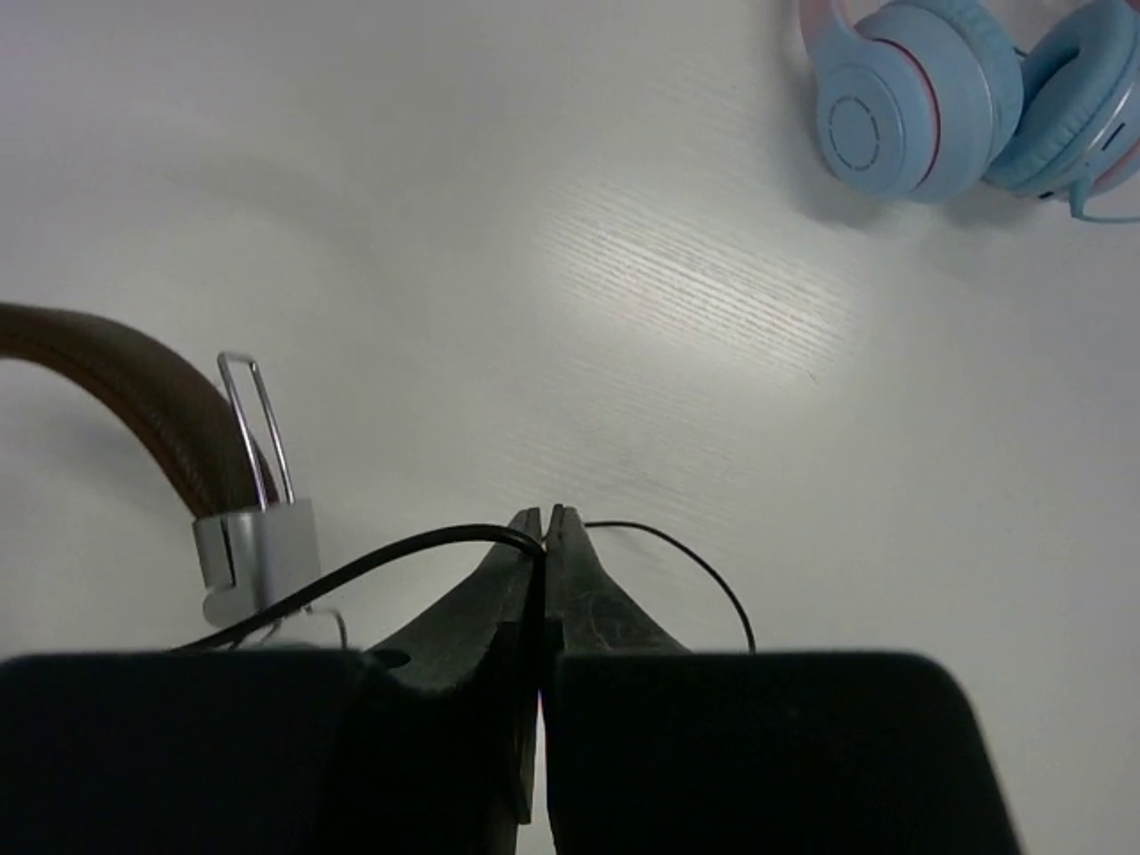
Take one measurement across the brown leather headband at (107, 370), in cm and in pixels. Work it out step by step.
Actual size ≈ 7.0 cm
Endpoints: (28, 306), (255, 490)
Size in pixels = √((255 - 28)² + (490 - 306)²) = 292 px
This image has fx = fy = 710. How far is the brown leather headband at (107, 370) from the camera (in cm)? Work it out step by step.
Distance = focal length × actual size / size in pixels = 710 × 7.0 / 292 = 17.0 cm
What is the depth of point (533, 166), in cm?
33.6
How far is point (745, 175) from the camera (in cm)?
34.9
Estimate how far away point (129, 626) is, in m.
0.326
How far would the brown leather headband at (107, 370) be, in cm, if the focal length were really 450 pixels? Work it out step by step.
Distance = focal length × actual size / size in pixels = 450 × 7.0 / 292 = 10.8 cm
